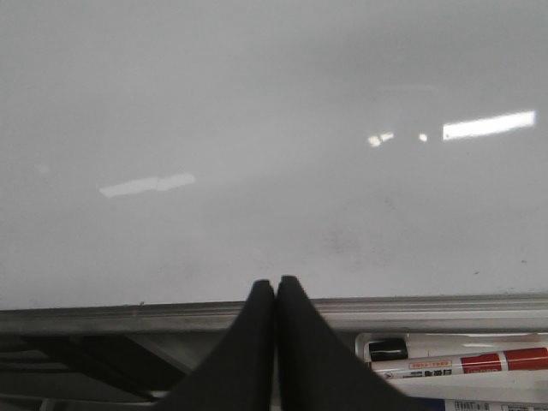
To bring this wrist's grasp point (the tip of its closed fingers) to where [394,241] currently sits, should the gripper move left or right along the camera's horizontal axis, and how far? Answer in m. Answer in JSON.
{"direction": "right", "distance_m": 0.062}

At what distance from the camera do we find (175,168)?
0.259 m

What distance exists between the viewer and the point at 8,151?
299 millimetres

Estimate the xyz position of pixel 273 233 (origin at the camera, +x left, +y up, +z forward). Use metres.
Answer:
(0.002, -0.022, 0.247)

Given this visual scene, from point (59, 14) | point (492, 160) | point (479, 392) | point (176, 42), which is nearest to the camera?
point (492, 160)

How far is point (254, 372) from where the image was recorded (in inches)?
2.82

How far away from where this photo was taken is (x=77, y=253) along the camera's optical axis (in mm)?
299

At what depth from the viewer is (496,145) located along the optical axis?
19.9 centimetres

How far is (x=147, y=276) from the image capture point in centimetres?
28.3

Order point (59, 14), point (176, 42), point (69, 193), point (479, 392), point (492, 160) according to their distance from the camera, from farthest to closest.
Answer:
point (479, 392) → point (69, 193) → point (59, 14) → point (176, 42) → point (492, 160)

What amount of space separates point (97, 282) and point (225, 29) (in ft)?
0.638

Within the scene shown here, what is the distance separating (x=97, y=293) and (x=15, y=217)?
0.274 ft

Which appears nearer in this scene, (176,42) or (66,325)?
(176,42)

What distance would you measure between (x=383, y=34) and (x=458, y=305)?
0.142 meters

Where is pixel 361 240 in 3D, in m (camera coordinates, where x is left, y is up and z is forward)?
(-0.046, -0.024, 0.230)

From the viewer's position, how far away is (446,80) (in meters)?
0.201

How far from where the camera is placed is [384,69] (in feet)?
0.684

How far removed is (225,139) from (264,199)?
0.042 metres

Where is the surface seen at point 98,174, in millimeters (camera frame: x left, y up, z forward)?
(118, 15, 279)

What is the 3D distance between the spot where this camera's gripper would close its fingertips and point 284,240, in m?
0.128

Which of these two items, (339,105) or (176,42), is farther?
(176,42)

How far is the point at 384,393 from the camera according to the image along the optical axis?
6.4cm

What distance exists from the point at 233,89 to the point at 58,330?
22.4cm

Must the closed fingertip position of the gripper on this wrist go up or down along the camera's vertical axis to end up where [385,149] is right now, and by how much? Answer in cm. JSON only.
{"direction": "up", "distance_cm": 5.6}

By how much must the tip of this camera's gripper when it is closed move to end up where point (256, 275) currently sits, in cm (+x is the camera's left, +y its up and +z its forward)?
(1.4, -1.6, 13.8)

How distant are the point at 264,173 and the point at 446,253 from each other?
0.106 m

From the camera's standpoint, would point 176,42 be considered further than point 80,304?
No
